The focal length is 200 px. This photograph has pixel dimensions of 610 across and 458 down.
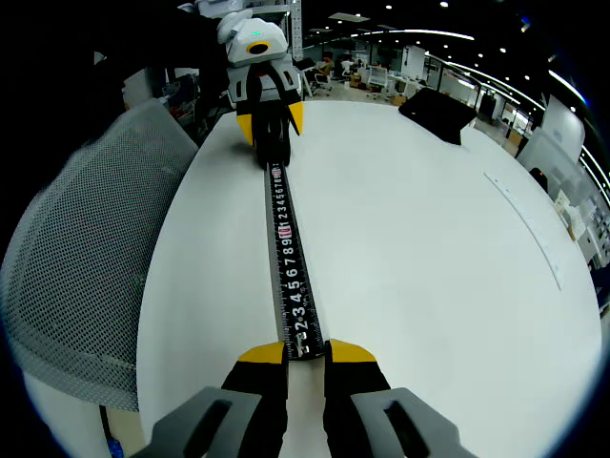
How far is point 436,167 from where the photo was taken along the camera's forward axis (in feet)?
0.915

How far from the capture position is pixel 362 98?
2.772m

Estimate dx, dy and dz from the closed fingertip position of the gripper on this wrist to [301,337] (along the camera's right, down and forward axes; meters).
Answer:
(-0.007, -0.001, -0.006)

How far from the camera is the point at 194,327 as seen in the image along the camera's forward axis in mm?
130

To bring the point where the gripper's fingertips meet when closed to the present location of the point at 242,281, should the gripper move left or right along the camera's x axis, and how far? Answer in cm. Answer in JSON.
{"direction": "left", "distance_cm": 5.7}

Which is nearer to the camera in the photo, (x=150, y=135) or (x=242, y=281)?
(x=242, y=281)

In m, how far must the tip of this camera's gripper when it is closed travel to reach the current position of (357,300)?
0.044

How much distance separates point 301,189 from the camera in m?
0.229

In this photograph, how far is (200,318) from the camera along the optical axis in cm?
13.6

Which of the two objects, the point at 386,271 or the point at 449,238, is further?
the point at 449,238

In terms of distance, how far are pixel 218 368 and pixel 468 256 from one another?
255 mm

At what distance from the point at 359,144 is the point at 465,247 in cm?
23.5

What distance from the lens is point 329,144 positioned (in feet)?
1.001

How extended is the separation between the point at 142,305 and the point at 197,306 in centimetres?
6.7

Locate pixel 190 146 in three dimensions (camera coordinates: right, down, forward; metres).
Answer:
(-0.238, -0.194, 0.330)

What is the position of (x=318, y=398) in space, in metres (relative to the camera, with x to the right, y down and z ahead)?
(0.008, 0.102, 0.102)

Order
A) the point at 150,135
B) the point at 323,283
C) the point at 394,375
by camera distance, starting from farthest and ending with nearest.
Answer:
the point at 150,135, the point at 323,283, the point at 394,375

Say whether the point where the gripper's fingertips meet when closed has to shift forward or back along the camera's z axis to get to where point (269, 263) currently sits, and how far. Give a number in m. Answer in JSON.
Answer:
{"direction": "forward", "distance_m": 0.043}

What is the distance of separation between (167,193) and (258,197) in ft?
0.568

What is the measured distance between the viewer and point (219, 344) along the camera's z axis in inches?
4.87

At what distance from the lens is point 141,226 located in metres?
0.201

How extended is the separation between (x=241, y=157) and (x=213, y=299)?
0.757 ft

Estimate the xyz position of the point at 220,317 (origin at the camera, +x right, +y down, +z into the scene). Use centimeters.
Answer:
(-6.6, 5.8, 13.8)

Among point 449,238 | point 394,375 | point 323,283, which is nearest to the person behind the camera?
point 394,375

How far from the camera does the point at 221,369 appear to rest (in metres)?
0.112

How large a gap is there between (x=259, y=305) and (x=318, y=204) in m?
0.120

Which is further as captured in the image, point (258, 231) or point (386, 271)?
point (258, 231)
